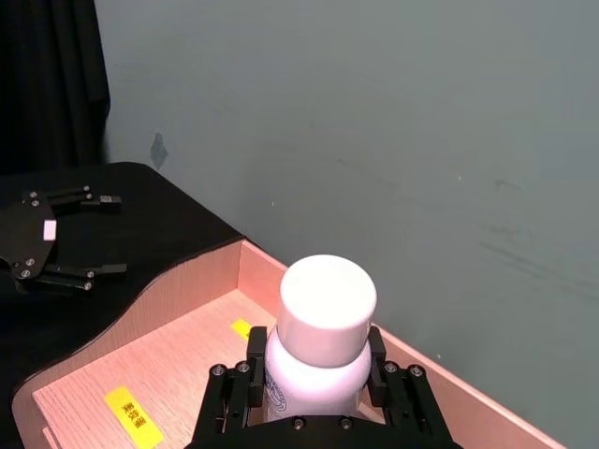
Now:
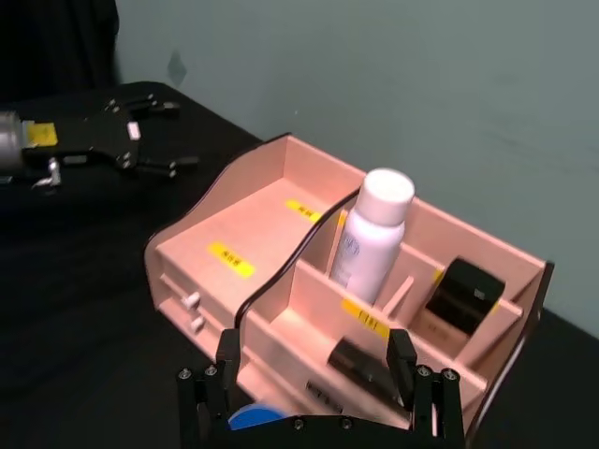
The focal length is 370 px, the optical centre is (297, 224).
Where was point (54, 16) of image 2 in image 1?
[44, 96]
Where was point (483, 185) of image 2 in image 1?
[485, 306]
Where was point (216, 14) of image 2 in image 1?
[198, 100]
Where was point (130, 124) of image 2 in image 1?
[46, 223]
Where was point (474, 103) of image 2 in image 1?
[470, 209]
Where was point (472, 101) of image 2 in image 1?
[466, 206]
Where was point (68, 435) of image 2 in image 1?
out of view
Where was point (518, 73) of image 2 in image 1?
[519, 179]
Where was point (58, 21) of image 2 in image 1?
[47, 102]
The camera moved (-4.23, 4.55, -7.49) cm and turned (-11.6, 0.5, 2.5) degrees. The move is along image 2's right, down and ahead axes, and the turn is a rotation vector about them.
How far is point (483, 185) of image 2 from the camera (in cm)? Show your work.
In image 1: (485, 306)
Lens distortion: small
Without the rotation = (485, 306) rotated by (11.6, -0.5, -2.5) degrees = (479, 222)
Shift in y = 222 - 185 = 37 px
Pixels from centre = 222 - 224 = -2 px
Depth = (focal length * move down - pixels from centre * move ahead) / shift = (370 * 4.55 - (-2) * (-7.49)) / 37 = (1683.5 - 14.98) / 37 = 1668.52 / 37 = 45.1 cm
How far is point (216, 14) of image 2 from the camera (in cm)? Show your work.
In image 1: (198, 100)
Lens distortion: small
Without the rotation = (198, 100) rotated by (11.6, -0.5, -2.5) degrees = (177, 14)
Shift in x = 177 - 216 = -39 px
Pixels from centre = 177 - 297 = -120 px
Depth = (focal length * move right - pixels from centre * move ahead) / shift = (370 * (-4.23) - (-120) * (-7.49)) / (-39) = (-1565.1 - 898.8) / (-39) = -2463.9 / (-39) = 63.2 cm
